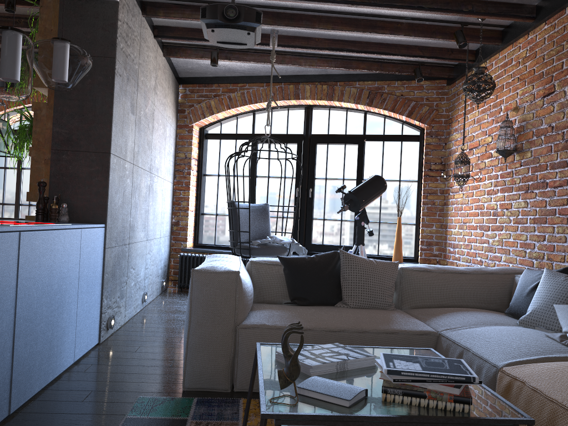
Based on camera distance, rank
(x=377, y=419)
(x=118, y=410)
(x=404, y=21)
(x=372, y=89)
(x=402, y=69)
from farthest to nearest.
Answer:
(x=372, y=89) > (x=402, y=69) > (x=404, y=21) > (x=118, y=410) > (x=377, y=419)

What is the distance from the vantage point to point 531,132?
3.92 m

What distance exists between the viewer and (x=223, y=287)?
2596mm

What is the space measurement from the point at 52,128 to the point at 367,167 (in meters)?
41.1

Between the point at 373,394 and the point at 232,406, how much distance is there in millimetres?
1103

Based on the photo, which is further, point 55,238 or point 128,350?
point 128,350

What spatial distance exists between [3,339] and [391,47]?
13.7ft

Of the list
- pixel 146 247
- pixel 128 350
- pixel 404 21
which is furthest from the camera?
pixel 146 247

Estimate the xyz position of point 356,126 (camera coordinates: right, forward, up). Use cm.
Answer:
(642, 4360, 798)

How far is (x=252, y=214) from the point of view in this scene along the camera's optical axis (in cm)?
479

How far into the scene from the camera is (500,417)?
4.50ft

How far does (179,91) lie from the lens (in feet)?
21.0

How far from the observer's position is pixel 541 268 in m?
3.70

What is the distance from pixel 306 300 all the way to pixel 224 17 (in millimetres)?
1908

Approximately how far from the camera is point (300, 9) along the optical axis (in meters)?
4.15

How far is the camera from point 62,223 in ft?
9.52

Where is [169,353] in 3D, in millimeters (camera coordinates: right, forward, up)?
(-769, 3302, -923)

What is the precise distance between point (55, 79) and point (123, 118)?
0.85m

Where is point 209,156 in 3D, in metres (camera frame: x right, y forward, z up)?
(-6.65, 43.84, 5.30)

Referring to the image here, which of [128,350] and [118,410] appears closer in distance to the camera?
[118,410]

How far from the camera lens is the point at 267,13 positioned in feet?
13.9

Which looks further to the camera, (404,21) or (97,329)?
(404,21)

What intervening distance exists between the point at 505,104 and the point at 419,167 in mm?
1624
